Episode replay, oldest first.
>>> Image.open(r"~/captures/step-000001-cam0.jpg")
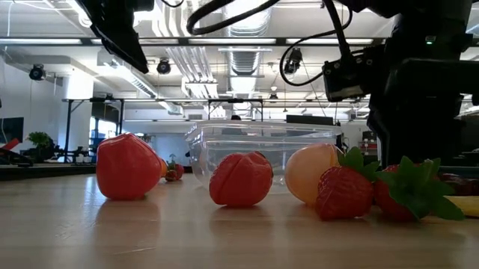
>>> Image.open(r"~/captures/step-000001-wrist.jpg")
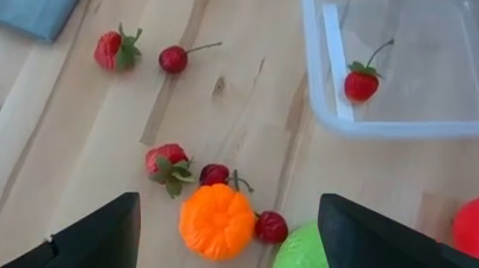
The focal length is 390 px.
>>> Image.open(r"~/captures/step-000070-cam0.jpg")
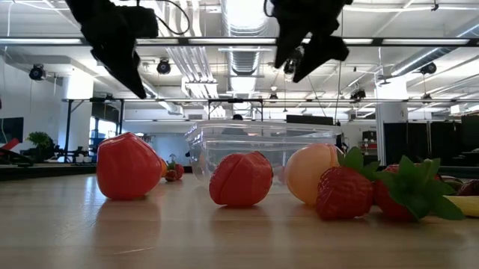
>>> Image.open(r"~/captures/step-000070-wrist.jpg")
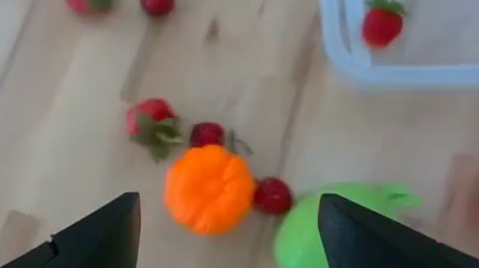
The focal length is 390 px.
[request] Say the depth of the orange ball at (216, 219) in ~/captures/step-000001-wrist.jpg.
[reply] 259 mm.
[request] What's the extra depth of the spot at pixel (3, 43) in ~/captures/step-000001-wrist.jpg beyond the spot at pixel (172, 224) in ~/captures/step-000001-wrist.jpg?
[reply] 50 mm.
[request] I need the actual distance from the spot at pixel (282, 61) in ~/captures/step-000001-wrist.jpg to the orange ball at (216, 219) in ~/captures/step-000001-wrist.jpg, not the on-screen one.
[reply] 152 mm.
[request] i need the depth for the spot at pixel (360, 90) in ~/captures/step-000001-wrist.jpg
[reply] 310 mm.
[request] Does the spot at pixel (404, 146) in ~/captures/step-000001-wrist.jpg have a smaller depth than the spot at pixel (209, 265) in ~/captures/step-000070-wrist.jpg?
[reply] No.
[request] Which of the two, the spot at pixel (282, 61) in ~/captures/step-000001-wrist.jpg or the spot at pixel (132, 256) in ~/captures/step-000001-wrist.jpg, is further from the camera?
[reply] The spot at pixel (282, 61) in ~/captures/step-000001-wrist.jpg.
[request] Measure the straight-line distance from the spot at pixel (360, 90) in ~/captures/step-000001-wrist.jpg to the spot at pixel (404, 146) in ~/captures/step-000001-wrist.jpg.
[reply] 56 mm.
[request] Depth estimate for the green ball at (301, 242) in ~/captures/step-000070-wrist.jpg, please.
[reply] 212 mm.
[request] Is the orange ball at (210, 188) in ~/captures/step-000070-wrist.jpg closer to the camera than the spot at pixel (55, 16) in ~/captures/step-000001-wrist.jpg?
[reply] Yes.
